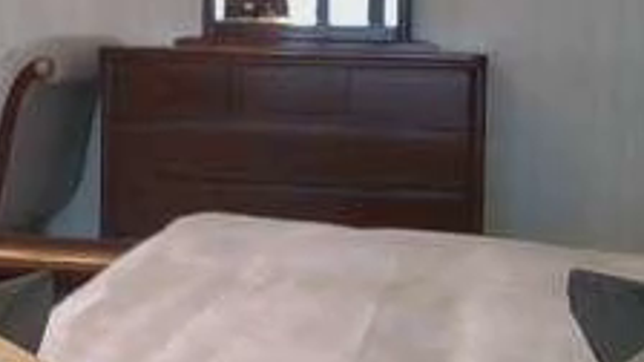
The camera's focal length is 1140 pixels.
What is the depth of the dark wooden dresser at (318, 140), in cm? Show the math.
Real span ≈ 107.6 cm
Opposite edges: (104, 140), (484, 140)
Span in the image = 484 − 104 = 380 px
Distance = focal length × real span / span in the image = 1140 × 107.6 / 380 = 322.8 cm
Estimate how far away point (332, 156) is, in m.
3.178
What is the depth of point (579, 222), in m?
3.486
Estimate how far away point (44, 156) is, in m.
3.243
